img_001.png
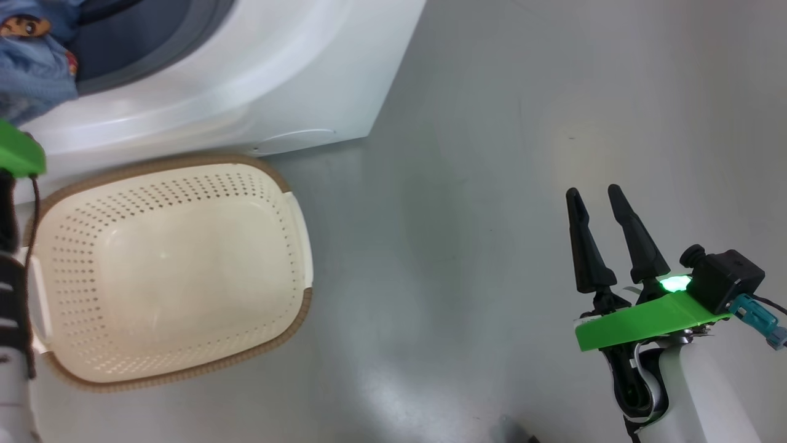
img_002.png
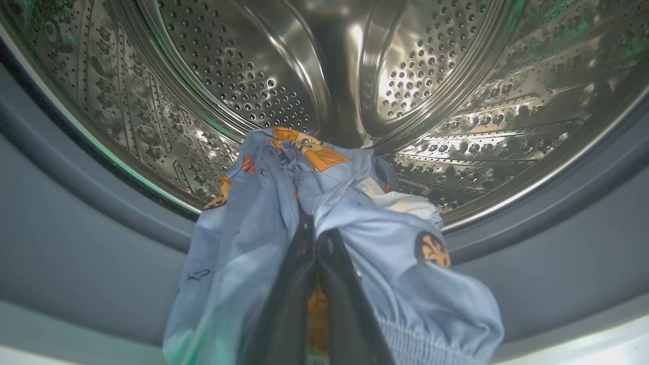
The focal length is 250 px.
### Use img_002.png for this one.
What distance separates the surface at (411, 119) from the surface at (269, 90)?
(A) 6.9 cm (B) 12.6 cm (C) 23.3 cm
C

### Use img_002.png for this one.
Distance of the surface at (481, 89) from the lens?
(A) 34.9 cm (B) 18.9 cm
A

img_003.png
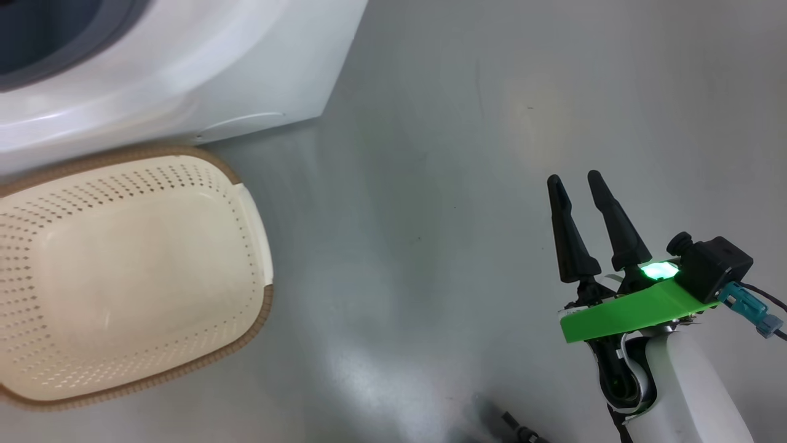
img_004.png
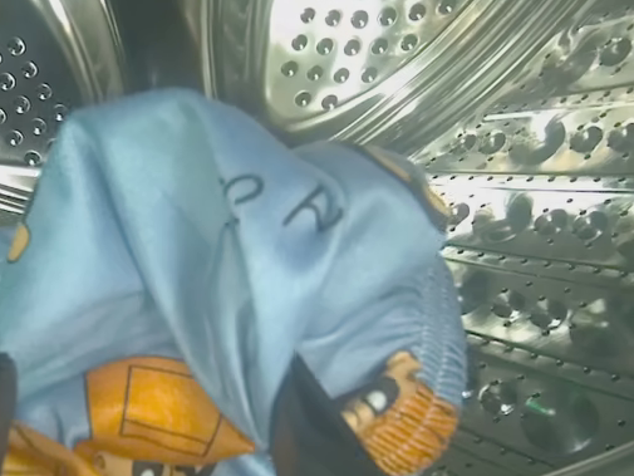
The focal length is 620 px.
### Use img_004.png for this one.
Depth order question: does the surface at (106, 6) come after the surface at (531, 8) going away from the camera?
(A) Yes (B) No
B

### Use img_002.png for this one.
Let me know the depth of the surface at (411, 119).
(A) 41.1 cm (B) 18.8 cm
A

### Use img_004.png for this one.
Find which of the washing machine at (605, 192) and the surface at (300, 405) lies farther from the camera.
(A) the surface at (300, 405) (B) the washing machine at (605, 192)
B

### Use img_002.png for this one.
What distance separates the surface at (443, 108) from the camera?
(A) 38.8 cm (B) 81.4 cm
A

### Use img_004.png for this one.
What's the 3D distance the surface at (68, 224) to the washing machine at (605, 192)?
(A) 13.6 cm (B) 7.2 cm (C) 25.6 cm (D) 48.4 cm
C

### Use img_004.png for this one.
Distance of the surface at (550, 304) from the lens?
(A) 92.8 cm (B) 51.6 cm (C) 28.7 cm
C

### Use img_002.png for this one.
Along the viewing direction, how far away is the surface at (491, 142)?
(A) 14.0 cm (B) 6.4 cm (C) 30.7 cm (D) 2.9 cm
C

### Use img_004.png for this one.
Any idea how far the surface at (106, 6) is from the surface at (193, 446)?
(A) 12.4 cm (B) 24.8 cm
B

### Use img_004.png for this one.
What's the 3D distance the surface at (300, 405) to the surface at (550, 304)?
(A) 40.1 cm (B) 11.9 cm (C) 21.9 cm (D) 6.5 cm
C

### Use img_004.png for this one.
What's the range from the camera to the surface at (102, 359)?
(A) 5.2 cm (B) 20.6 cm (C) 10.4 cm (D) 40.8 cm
C

